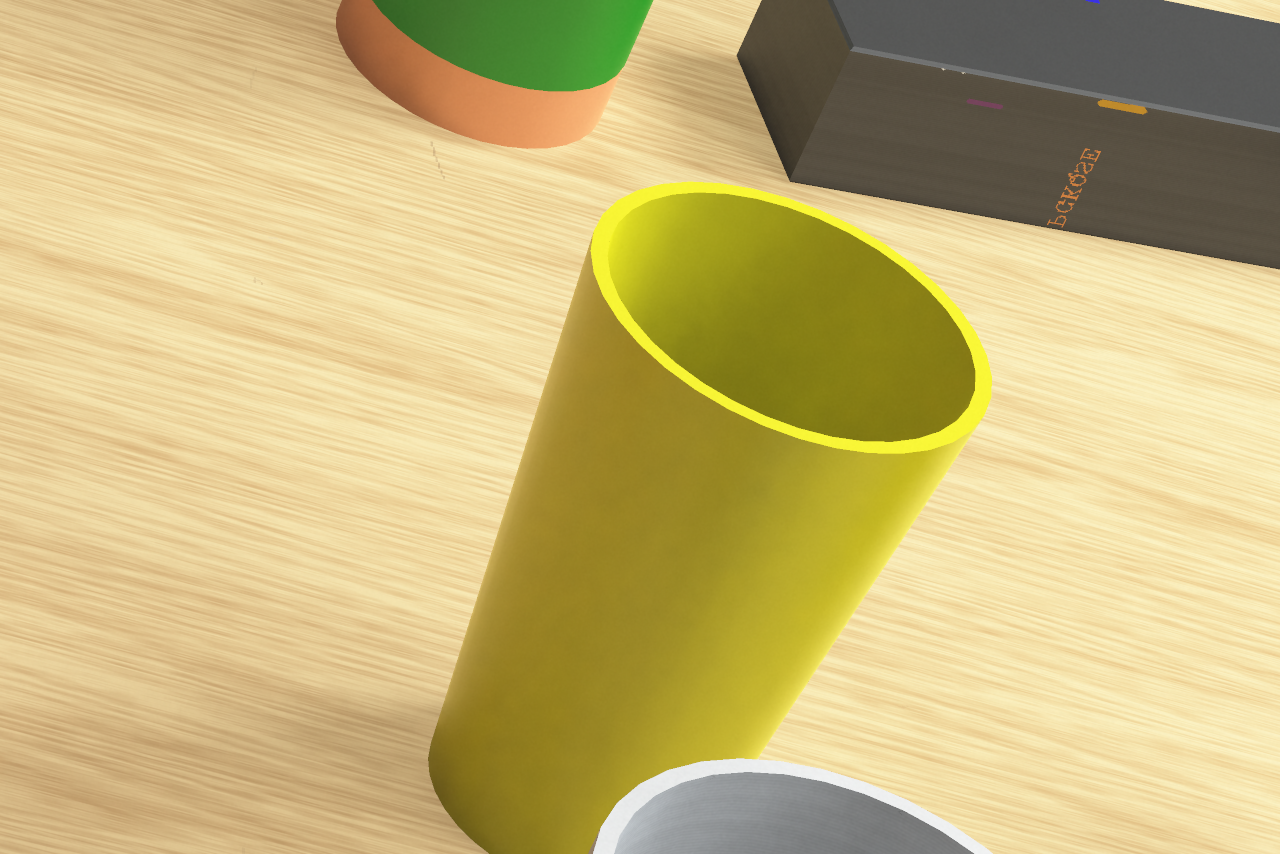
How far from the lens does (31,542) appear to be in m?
0.98

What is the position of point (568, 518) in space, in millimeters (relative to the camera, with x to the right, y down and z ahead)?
(-12, 15, 916)

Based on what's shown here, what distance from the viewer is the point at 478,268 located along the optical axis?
110.4 cm

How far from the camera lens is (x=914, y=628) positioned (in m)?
1.06

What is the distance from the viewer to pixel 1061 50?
1190 mm

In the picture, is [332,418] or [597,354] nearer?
[597,354]

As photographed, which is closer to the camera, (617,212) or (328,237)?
(617,212)

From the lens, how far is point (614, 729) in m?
0.93

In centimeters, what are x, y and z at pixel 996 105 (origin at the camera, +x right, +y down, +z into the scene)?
(7.6, -6.9, 117.5)

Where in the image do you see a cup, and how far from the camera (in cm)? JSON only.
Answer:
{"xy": [696, 502], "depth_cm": 89.9}

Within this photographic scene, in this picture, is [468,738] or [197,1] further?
[197,1]

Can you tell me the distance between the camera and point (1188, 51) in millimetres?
1212

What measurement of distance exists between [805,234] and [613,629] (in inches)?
3.13

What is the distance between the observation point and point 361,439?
40.99 inches

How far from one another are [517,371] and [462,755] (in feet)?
0.47

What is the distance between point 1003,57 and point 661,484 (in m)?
0.30

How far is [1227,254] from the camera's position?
1218mm

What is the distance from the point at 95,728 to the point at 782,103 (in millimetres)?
297
